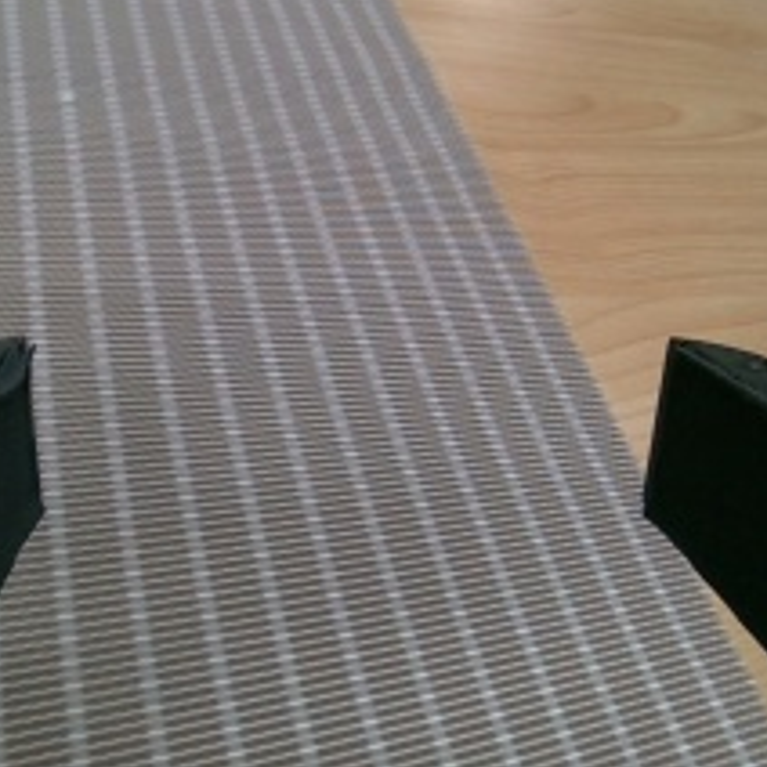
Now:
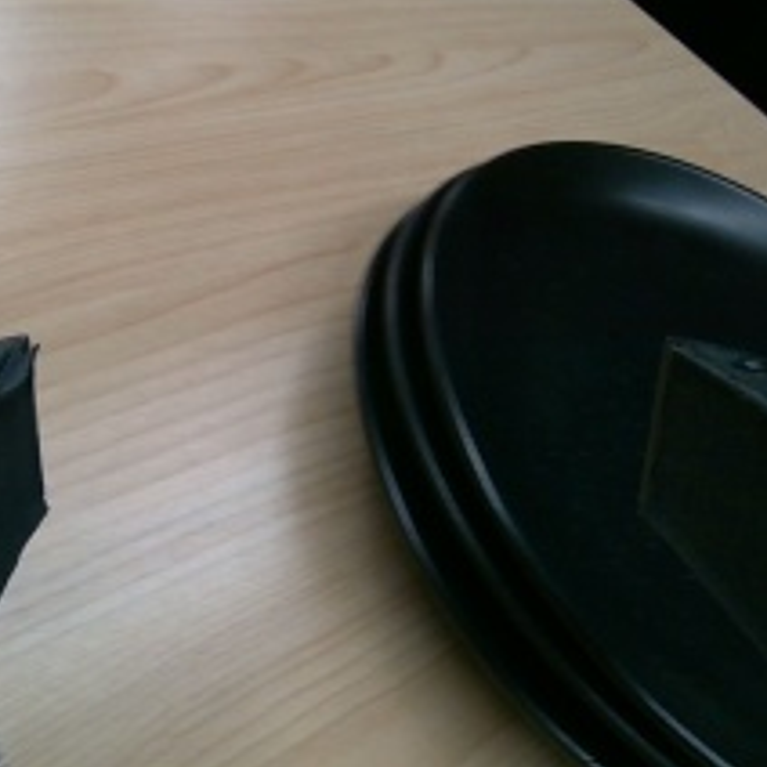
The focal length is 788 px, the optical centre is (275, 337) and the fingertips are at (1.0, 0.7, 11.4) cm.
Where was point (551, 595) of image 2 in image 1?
out of view
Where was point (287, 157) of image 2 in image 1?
out of view
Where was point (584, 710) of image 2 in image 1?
out of view
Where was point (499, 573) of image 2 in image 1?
out of view
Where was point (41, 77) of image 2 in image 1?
[624, 102]
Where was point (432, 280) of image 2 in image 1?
out of view
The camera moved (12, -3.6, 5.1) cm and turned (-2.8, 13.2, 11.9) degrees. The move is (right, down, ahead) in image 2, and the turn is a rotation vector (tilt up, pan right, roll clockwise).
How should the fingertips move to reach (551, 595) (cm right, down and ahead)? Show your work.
Match in image 1: out of view, so can't triangulate
Estimated depth ≈ 14.5 cm
Right of the camera = (x - centre x) * depth / focal length = (551 - 275) * 14.5 / 788 = 5.1 cm
Down from the camera = (y - centre y) * depth / focal length = (595 - 337) * 14.5 / 788 = 4.7 cm
Offset = (right, down, depth) - fingertips = (5.1, 4.7, 14.5) - (1.0, 0.7, 11.4) = (4.1, 4.0, 3.1) cm
Would closing now pinch that exact spot? no
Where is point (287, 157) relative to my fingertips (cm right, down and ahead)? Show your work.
Match in image 1: out of view, so can't triangulate
Estimated depth ≈ 28.2 cm
Right of the camera = (x - centre x) * depth / focal length = (287 - 275) * 28.2 / 788 = 0.4 cm
Down from the camera = (y - centre y) * depth / focal length = (157 - 337) * 28.2 / 788 = -6.4 cm
Offset = (right, down, depth) - fingertips = (0.4, -6.4, 28.2) - (1.0, 0.7, 11.4) = (-0.6, -7.1, 16.8) cm
Would closing now pinch that exact spot? no
